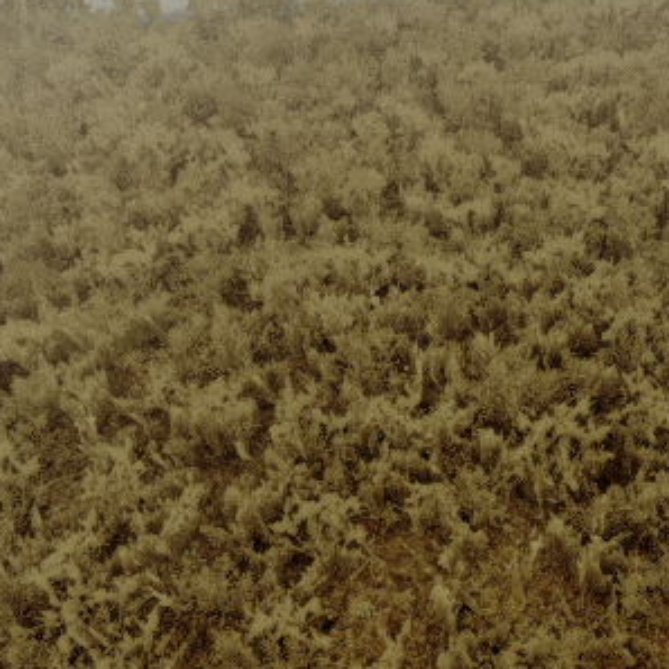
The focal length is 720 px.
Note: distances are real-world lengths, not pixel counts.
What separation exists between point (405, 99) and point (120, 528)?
5925 millimetres

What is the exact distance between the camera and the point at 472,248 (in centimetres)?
653

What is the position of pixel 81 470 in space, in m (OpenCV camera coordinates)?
(-1.89, 0.97, 6.06)

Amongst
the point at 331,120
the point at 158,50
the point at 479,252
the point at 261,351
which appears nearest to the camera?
the point at 479,252

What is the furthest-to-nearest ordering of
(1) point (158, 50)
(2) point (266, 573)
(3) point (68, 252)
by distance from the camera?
(1) point (158, 50)
(3) point (68, 252)
(2) point (266, 573)

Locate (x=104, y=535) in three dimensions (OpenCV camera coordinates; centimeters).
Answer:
(-156, 133, 559)

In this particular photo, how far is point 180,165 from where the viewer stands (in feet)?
29.1

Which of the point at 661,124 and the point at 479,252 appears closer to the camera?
the point at 479,252

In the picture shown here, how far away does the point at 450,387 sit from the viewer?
599 centimetres

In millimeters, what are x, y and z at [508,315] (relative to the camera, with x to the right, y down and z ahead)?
(1522, -184, 6154)

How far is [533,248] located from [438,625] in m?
3.06

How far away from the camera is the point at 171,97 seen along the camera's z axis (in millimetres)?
9962

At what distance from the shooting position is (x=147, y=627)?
4.65 meters

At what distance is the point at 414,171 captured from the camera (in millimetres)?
7794

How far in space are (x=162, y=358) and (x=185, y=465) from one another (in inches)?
46.8

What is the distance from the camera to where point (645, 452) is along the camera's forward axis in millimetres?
5043

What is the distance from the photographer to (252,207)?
7.95 metres

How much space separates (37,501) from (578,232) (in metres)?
5.00

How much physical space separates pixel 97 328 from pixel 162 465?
1540 mm

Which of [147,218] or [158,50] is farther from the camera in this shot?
[158,50]

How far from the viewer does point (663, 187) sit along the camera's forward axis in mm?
7307

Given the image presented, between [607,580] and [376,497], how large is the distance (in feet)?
5.19

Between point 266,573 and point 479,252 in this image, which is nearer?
point 266,573
